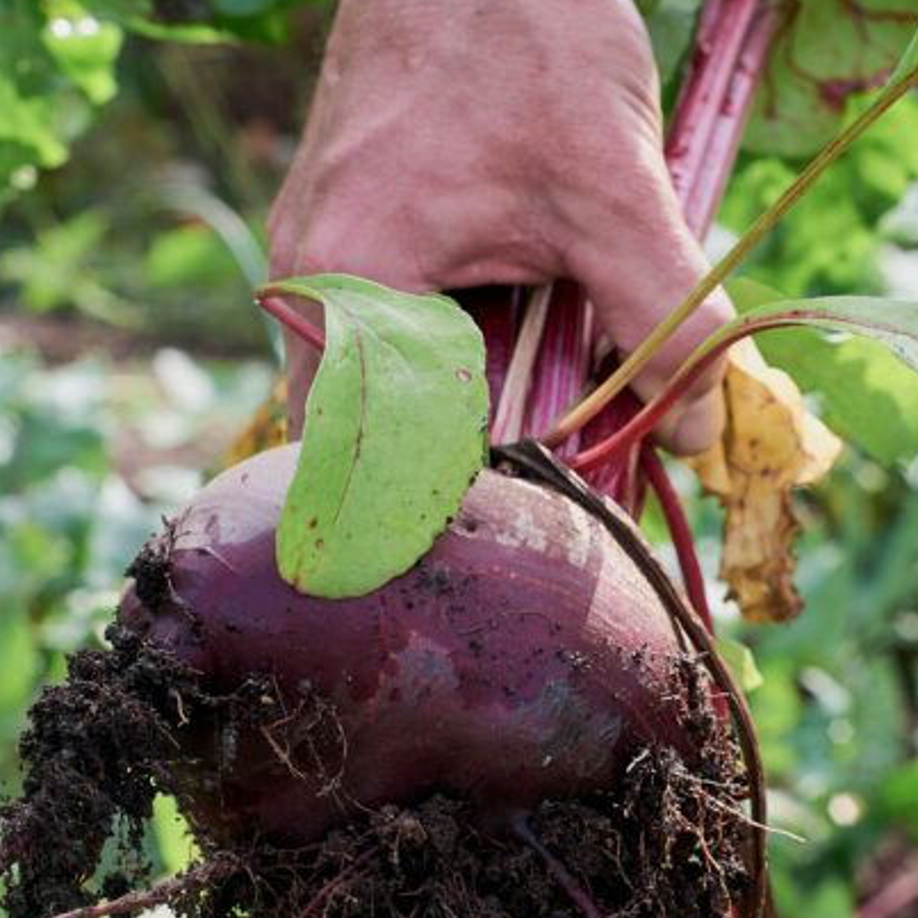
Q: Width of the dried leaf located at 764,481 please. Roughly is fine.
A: That'd be about 3cm.
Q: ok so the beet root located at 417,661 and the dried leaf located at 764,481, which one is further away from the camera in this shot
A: The dried leaf, I'd say.
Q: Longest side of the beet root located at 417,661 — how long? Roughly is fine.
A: I'd say 13cm.
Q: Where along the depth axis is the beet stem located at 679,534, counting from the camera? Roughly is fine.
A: Close to 76cm.
